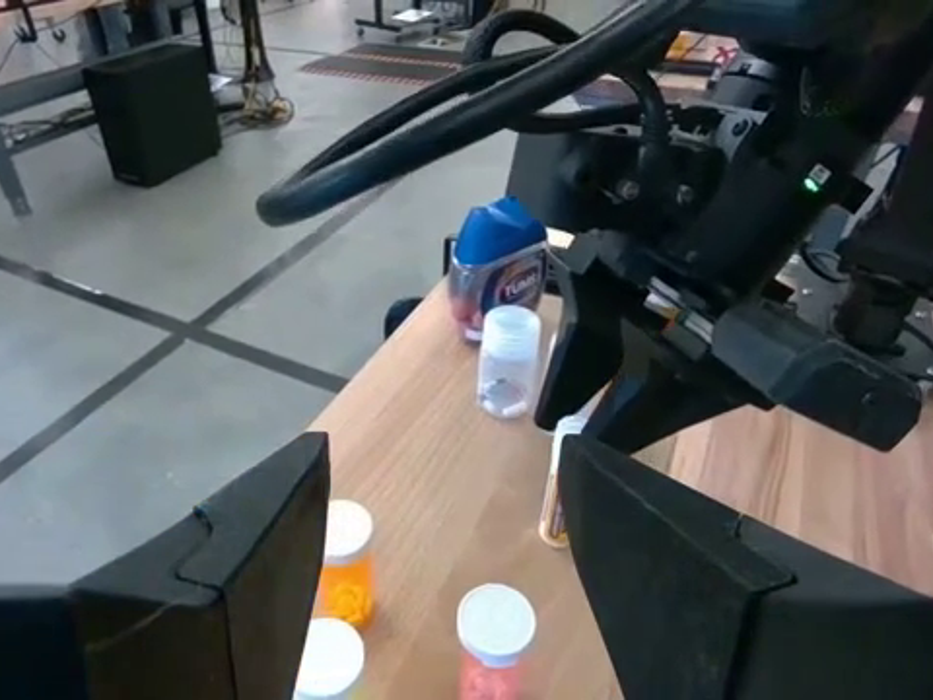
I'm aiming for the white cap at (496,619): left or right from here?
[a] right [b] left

a

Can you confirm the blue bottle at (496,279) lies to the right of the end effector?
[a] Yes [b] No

a

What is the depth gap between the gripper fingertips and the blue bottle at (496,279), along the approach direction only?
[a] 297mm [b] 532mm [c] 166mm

a

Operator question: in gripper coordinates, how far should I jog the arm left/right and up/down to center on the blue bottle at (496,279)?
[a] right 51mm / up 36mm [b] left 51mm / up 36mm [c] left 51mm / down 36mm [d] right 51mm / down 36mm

d

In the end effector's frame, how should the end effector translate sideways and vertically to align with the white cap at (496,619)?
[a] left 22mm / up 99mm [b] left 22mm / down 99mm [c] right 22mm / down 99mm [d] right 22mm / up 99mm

c

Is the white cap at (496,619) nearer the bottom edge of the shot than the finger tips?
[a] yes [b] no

a

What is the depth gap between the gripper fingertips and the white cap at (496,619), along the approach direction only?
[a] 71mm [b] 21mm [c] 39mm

a

